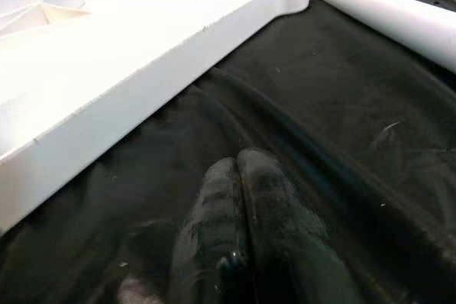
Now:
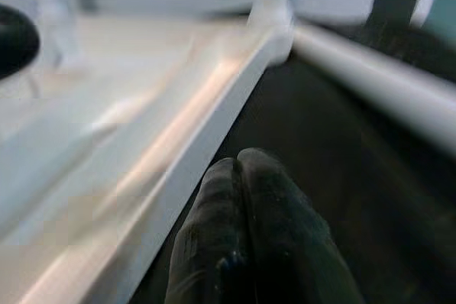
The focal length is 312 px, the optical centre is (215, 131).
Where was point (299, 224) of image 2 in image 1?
on the gripper
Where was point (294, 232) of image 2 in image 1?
on the gripper
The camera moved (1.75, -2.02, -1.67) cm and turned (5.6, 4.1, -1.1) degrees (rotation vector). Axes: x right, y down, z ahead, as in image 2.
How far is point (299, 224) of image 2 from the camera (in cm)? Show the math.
In image 1: it moves with the camera, so can't triangulate
Depth by eye ≈ 6.0 cm
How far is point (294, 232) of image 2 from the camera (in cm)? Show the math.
In image 1: it moves with the camera, so can't triangulate
Depth by eye ≈ 5.9 cm
